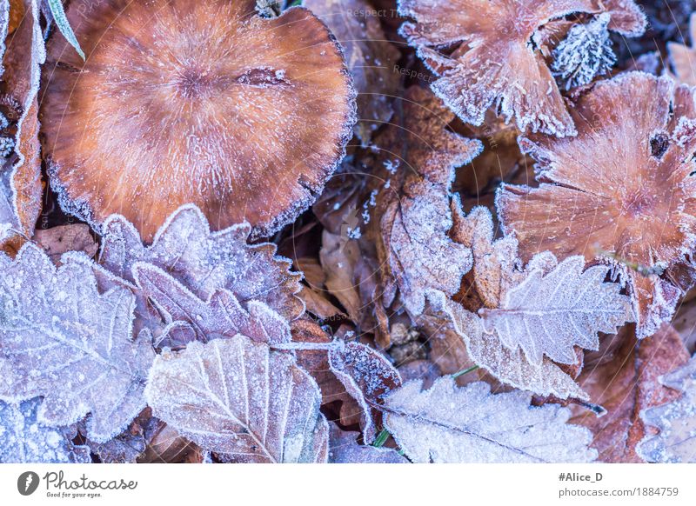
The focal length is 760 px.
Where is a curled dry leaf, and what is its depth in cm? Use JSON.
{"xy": [422, 202], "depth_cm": 25.8}
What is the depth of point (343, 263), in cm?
26.5
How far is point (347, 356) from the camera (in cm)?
25.3
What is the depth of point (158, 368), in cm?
24.0
